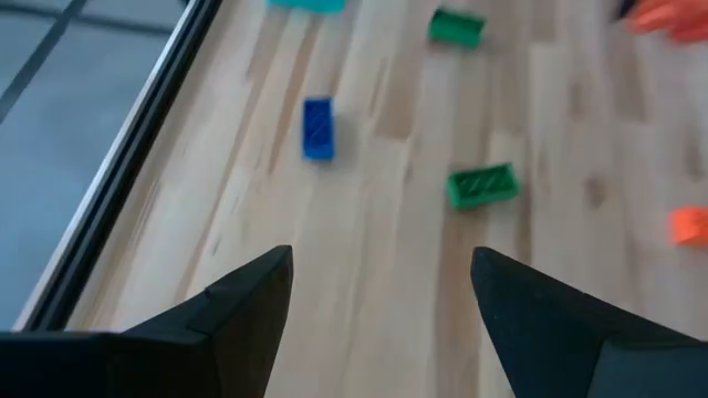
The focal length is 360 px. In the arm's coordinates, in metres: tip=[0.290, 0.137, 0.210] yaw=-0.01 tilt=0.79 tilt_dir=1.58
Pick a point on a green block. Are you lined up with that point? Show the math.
Green block: pixel (485, 186)
Going straight down, the gripper lands at: (375, 334)
Offset right in the image ≈ 0.110 m
Offset up in the image ≈ 0.134 m
Image right, in the arm's axes = (cos(yaw), sin(yaw)) = (cos(-0.01), sin(-0.01)) = (1.000, -0.010)
Image up, in the arm's axes = (-sin(yaw), cos(yaw)) = (0.010, 1.000)
Move = offset right × image right + offset up × image up = 0.110 × (1.000, -0.010) + 0.134 × (0.010, 1.000) = (0.111, 0.133) m
New position = tip + move = (0.290, 0.137) + (0.111, 0.133) = (0.401, 0.270) m
Distance to move = √(0.111² + 0.133²) = 0.173 m
Lined up (within 0.02 m)? 0.173 ≥ 0.02, so no
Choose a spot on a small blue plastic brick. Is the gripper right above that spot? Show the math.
Small blue plastic brick: pixel (318, 119)
Going straight down, the gripper lands at: (375, 334)
Offset right in the image ≈ -0.055 m
Offset up in the image ≈ 0.210 m
Image right, in the arm's axes = (cos(yaw), sin(yaw)) = (cos(-0.01), sin(-0.01)) = (1.000, -0.010)
Image up, in the arm's axes = (-sin(yaw), cos(yaw)) = (0.010, 1.000)
Move = offset right × image right + offset up × image up = -0.055 × (1.000, -0.010) + 0.210 × (0.010, 1.000) = (-0.053, 0.211) m
New position = tip + move = (0.290, 0.137) + (-0.053, 0.211) = (0.237, 0.348) m
Distance to move = √((-0.053)² + 0.211²) = 0.218 m
Lined up (within 0.02 m)? 0.218 ≥ 0.02, so no
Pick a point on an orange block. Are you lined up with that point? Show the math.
Orange block: pixel (689, 217)
Going straight down, the gripper lands at: (375, 334)
Offset right in the image ≈ 0.301 m
Offset up in the image ≈ 0.101 m
Image right, in the arm's axes = (cos(yaw), sin(yaw)) = (cos(-0.01), sin(-0.01)) = (1.000, -0.010)
Image up, in the arm's axes = (-sin(yaw), cos(yaw)) = (0.010, 1.000)
Move = offset right × image right + offset up × image up = 0.301 × (1.000, -0.010) + 0.101 × (0.010, 1.000) = (0.302, 0.098) m
New position = tip + move = (0.290, 0.137) + (0.302, 0.098) = (0.592, 0.235) m
Distance to move = √(0.302² + 0.098²) = 0.318 m
Lined up (within 0.02 m)? 0.318 ≥ 0.02, so no
